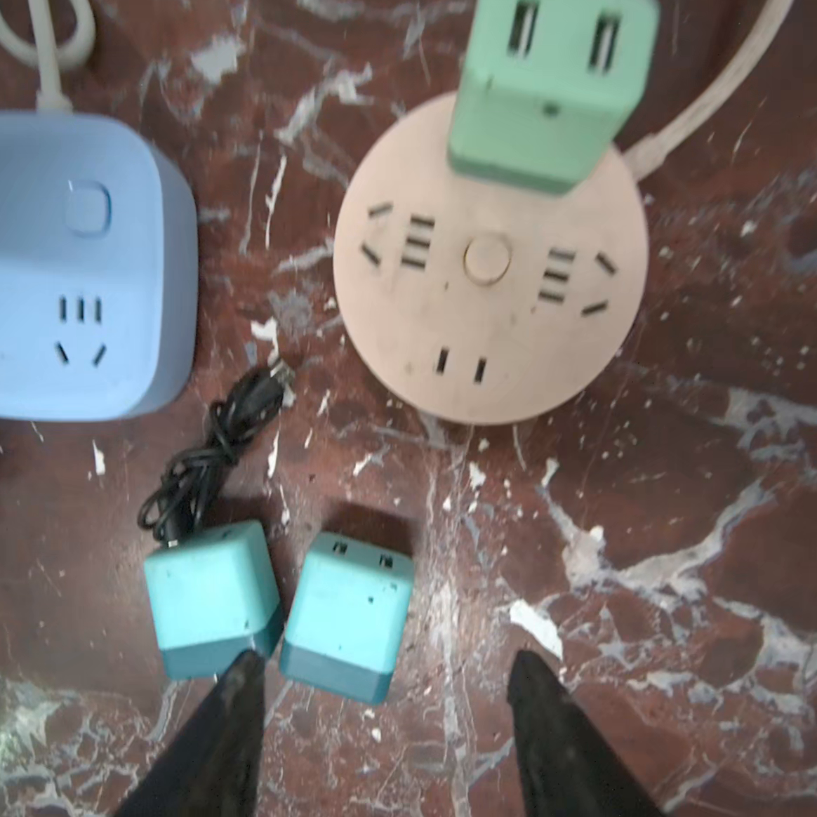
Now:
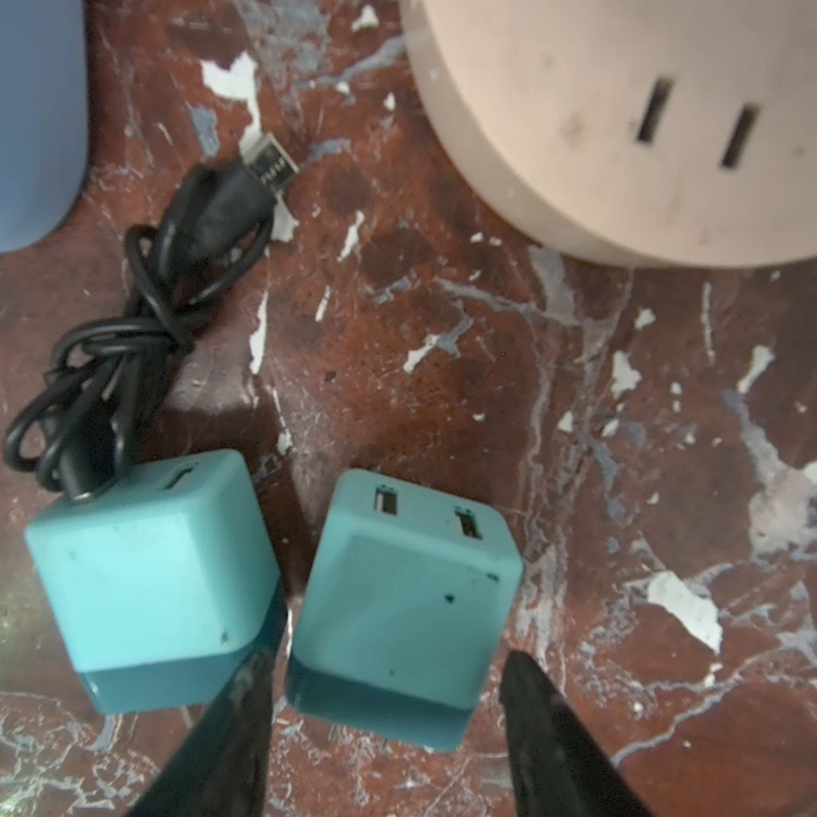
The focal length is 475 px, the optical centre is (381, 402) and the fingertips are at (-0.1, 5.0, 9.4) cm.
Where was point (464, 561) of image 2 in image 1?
[381, 580]
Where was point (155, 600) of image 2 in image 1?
[210, 602]
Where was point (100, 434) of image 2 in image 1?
[188, 509]
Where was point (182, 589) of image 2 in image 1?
[226, 595]
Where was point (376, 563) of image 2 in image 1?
[330, 579]
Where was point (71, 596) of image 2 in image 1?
[164, 600]
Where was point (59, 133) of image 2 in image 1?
[182, 360]
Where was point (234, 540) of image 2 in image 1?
[255, 568]
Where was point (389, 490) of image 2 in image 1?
[344, 543]
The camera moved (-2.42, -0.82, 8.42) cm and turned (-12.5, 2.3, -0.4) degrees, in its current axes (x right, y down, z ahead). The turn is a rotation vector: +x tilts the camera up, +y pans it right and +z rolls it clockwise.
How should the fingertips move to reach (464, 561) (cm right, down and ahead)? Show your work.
Match in image 1: (381, 580)
Lens distortion: small
Corrected for the turn = (381, 580) rotated by (12.5, -2.3, 0.4) degrees = (362, 469)
Disparity in x = 362 - 464 = -102 px
Pixels from centre = 362 - 381 = -19 px
Depth = (focal length * move right - pixels from centre * move ahead) / disparity = (475 * (-2.42) - (-19) * 8.42) / (-102) = (-1149.5 - (-159.98)) / (-102) = -989.52 / (-102) = 9.7 cm
Right of the camera: about 1.7 cm
Down from the camera: about 3.1 cm
From the fingertips = (right, down, depth) - fingertips = (1.7, 3.1, 9.7) - (-0.1, 5.0, 9.4) = (1.8, -1.9, 0.3) cm
Between the fingers? maybe
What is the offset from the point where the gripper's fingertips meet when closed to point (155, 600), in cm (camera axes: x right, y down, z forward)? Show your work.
Match in image 1: (210, 602)
Lens distortion: small, but non-square pixels can throw off triangulation
Depth: about 9.3 cm
Right of the camera: about -4.4 cm
Down from the camera: about 3.6 cm
From the fingertips = (right, down, depth) - fingertips = (-4.4, 3.6, 9.3) - (-0.1, 5.0, 9.4) = (-4.3, -1.4, -0.1) cm
Between the fingers? maybe
